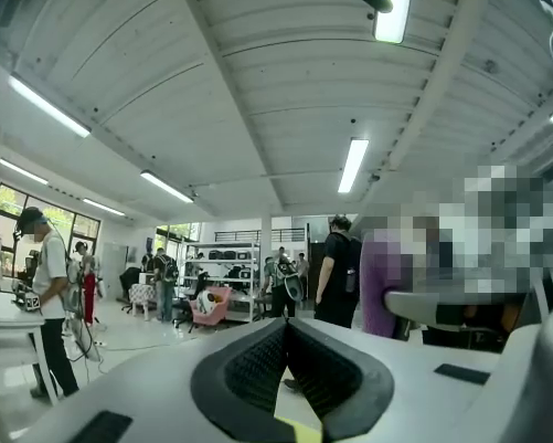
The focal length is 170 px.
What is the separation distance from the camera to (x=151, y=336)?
87.21 inches

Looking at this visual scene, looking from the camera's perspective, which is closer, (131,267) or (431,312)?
(431,312)

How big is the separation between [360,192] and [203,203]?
402.1cm

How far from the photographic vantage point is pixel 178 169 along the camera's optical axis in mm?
2993

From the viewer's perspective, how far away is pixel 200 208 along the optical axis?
4420 mm

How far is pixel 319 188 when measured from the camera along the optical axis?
12.527 ft

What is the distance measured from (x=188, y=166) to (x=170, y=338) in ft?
10.491

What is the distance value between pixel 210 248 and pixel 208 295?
170.5cm

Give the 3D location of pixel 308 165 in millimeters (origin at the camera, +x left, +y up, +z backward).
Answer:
(-586, 1055, -3007)

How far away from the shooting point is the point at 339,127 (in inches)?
84.26

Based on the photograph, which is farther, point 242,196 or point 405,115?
point 242,196

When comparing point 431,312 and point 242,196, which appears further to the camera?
point 242,196

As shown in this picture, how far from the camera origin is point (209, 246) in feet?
14.628

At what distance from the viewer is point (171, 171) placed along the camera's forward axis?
9.929ft

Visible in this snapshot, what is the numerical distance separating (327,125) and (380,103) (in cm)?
76.0

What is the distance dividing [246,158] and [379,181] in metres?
2.641

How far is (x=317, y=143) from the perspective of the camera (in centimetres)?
247.4

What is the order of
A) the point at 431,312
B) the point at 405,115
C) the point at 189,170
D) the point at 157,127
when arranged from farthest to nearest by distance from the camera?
the point at 189,170
the point at 157,127
the point at 405,115
the point at 431,312

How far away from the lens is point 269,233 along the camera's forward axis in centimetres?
458.5

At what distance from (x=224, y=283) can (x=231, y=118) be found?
3686 millimetres

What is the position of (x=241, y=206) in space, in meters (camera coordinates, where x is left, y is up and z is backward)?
(0.977, 0.435, -4.577)

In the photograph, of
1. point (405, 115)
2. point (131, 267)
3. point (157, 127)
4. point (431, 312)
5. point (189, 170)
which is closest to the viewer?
point (431, 312)

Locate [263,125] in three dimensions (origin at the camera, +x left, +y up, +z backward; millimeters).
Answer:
(192, 1347, -2186)
